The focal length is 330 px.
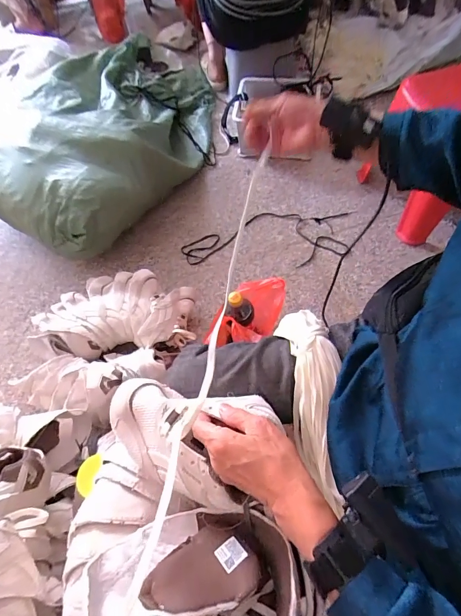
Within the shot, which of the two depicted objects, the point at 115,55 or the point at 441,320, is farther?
the point at 115,55

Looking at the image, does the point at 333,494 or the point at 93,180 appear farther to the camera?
the point at 93,180

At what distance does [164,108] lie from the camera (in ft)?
4.32

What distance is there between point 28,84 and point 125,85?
0.38m

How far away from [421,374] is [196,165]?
108.7 centimetres

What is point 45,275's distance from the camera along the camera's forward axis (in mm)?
1101

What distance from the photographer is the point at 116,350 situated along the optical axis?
91.2cm

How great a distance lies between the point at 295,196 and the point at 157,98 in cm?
71.3

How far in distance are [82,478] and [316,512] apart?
0.34 m

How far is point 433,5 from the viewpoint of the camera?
4.713 feet

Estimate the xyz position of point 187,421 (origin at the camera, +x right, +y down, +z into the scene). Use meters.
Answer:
(-0.047, 0.127, 0.370)

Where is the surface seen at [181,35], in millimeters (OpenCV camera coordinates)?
(-234, -1318, 1620)

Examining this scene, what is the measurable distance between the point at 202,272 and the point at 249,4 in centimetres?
86.8

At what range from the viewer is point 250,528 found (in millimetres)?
364

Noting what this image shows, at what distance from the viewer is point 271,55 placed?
1203mm

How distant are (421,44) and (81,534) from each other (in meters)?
2.00

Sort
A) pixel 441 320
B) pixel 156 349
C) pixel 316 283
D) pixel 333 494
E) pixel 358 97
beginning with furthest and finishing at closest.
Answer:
pixel 358 97 > pixel 316 283 > pixel 156 349 > pixel 333 494 > pixel 441 320

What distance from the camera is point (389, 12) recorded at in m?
1.45

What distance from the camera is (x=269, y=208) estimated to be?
1.13m

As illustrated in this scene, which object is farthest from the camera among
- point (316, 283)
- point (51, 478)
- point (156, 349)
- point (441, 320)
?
point (316, 283)

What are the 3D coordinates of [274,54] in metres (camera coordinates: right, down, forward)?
(0.163, -0.925, 1.203)

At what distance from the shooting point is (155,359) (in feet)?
2.72

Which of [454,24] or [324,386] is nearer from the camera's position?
[324,386]
